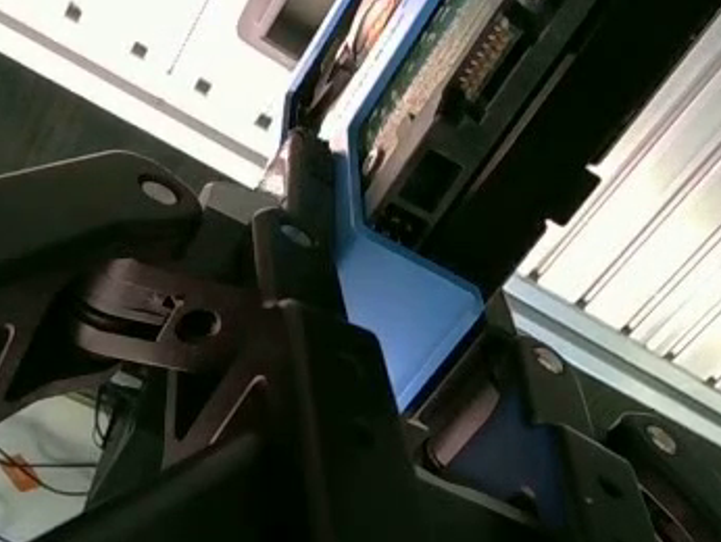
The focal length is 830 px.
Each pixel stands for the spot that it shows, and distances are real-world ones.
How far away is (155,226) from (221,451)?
0.112 ft

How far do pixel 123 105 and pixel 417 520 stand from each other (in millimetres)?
428

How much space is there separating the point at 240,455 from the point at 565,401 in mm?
55

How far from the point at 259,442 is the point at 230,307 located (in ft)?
0.096

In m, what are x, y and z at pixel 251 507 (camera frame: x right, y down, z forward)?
(-0.010, 0.023, 0.078)

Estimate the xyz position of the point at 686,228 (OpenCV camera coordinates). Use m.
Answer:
(0.201, -0.026, 0.520)

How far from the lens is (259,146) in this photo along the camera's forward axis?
19.10 inches

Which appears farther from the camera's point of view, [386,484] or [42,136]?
[42,136]

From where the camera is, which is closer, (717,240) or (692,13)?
(692,13)

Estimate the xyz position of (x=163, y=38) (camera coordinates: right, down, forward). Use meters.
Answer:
(-0.109, -0.128, 0.453)

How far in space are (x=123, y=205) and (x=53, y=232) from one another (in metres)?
0.012

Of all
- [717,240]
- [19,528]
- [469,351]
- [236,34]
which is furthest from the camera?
[19,528]

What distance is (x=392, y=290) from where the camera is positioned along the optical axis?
13.4 centimetres

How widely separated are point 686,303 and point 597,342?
6.2 centimetres

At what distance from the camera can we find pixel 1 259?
84mm

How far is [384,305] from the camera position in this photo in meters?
0.135

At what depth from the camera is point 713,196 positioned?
51.0 centimetres

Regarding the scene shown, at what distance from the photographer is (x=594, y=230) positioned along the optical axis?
0.519m

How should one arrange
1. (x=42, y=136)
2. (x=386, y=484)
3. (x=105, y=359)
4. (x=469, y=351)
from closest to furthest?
(x=386, y=484) → (x=105, y=359) → (x=469, y=351) → (x=42, y=136)

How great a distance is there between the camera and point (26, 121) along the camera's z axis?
1288 millimetres

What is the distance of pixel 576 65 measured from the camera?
0.119m

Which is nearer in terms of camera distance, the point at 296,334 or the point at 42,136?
the point at 296,334

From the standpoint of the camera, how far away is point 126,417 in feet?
4.138
